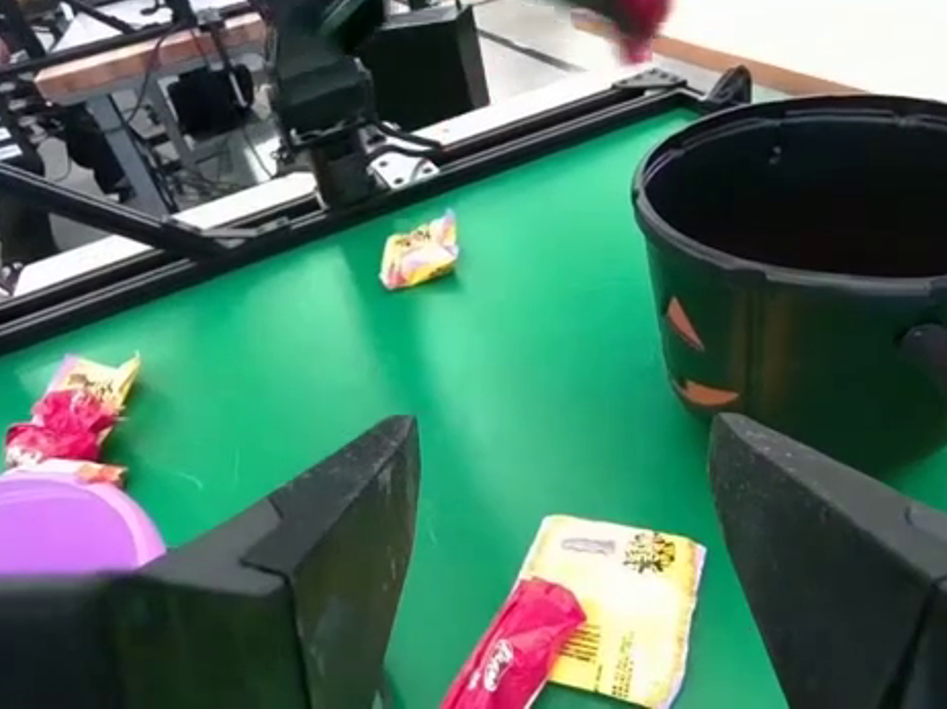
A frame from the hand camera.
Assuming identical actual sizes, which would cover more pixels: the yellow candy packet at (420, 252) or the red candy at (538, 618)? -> The red candy
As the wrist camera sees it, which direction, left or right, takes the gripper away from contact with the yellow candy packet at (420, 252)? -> Right
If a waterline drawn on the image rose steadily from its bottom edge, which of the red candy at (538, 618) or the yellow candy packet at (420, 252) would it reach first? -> The red candy
